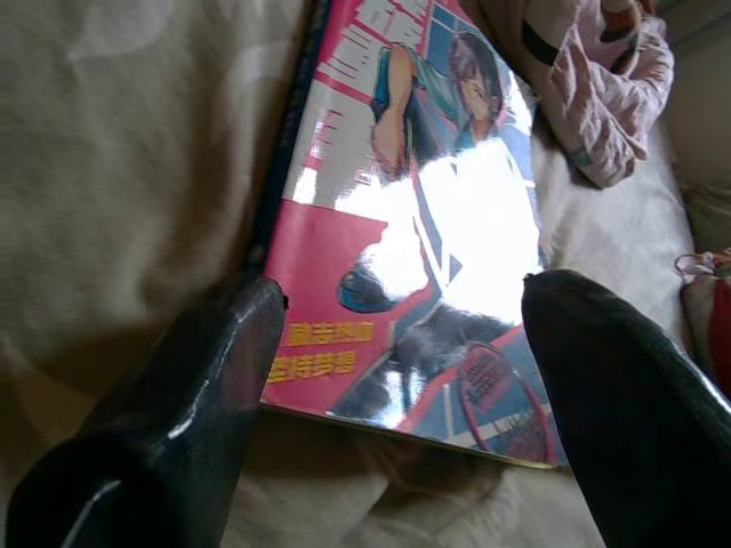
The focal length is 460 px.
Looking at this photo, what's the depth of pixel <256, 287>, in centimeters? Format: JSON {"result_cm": 8.9}
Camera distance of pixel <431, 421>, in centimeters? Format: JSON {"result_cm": 14.1}
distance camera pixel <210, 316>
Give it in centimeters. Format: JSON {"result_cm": 7.4}
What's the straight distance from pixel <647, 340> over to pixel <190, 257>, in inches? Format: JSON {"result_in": 3.6}
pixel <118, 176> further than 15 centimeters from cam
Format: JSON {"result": false}
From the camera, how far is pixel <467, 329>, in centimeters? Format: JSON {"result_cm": 16.5}
